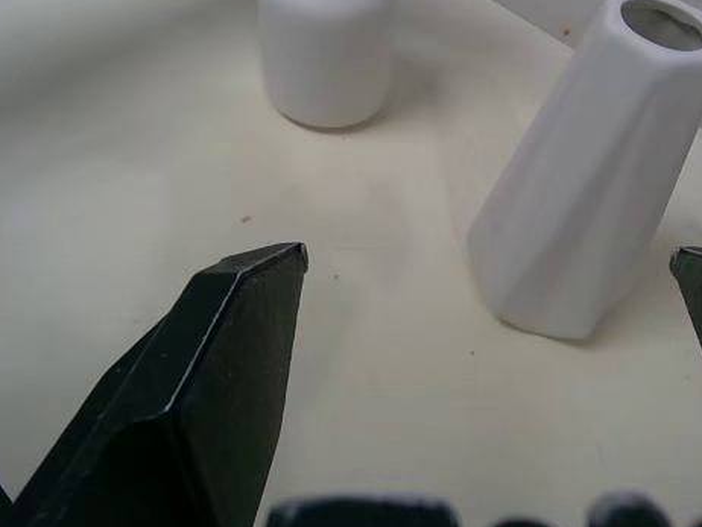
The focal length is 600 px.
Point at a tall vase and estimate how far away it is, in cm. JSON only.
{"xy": [559, 237], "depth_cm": 24.3}
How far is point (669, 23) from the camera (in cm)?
21.2
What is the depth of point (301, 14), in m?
0.29
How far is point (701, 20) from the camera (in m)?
0.21
